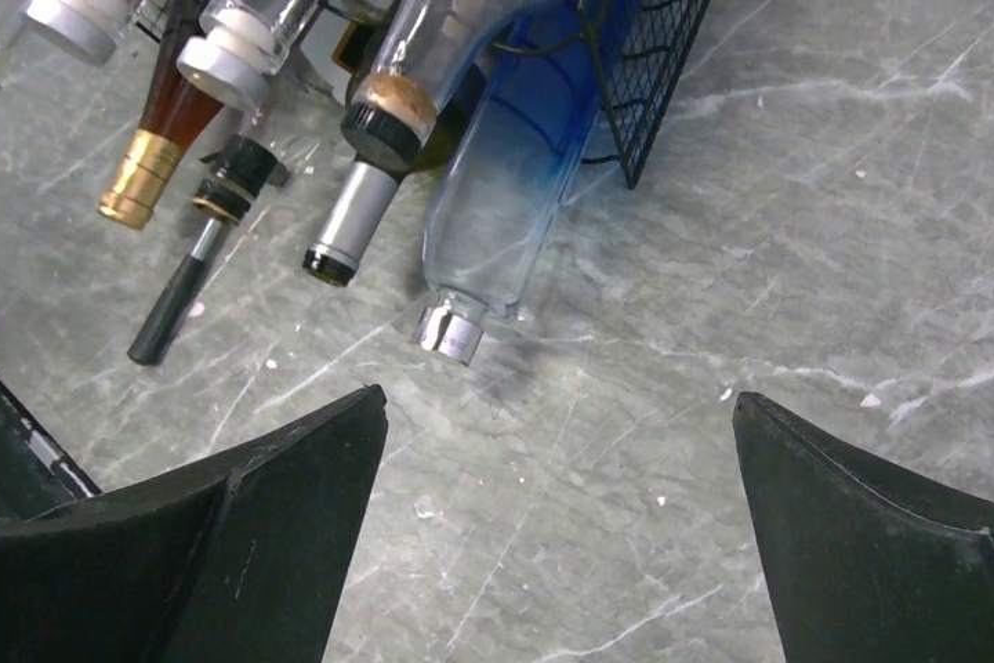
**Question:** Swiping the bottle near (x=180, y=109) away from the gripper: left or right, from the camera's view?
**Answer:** left

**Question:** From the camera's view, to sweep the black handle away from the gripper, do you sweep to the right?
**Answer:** no

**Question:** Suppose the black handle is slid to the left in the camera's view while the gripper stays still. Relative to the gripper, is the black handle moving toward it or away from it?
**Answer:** away from it

